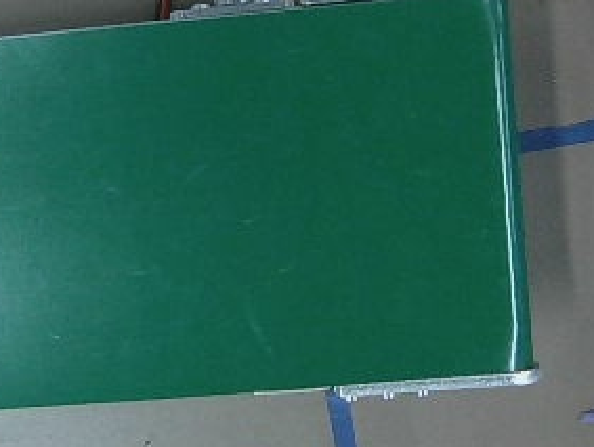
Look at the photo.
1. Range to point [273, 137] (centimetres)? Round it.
38 cm
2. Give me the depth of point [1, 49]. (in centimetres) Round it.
38 cm
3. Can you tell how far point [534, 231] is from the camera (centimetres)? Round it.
46 cm
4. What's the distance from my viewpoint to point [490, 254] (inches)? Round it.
15 in
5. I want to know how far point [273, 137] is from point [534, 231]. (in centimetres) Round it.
15 cm
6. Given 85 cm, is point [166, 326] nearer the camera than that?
Yes
